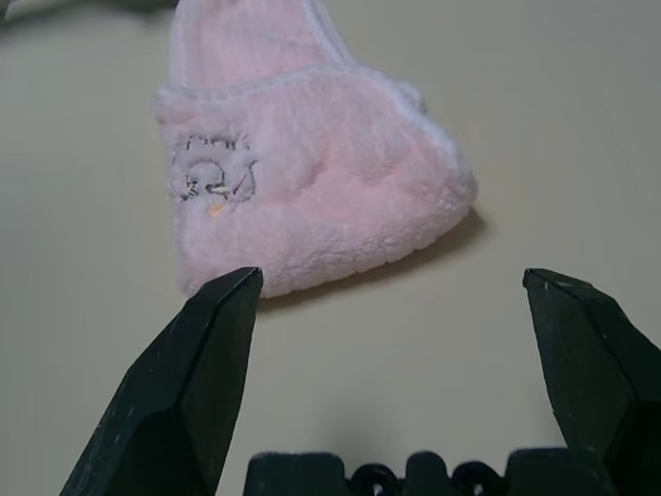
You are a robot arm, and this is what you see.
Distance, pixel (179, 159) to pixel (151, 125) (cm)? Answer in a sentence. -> The vector from pixel (179, 159) to pixel (151, 125) has a length of 6.8 centimetres.
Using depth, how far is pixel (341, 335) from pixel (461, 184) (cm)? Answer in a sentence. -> The distance of pixel (341, 335) from pixel (461, 184) is about 8.0 centimetres.
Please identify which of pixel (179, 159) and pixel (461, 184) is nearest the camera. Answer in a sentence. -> Between pixel (179, 159) and pixel (461, 184), the one closer to the camera is pixel (461, 184).
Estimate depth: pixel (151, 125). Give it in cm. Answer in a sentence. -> From where the picture was taken, pixel (151, 125) is about 29.2 centimetres away.
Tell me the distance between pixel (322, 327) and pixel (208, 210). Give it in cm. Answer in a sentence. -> Between pixel (322, 327) and pixel (208, 210), the distance is 7.4 centimetres.
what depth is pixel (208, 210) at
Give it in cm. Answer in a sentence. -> The distance from the camera to pixel (208, 210) comes out to 21.7 centimetres.
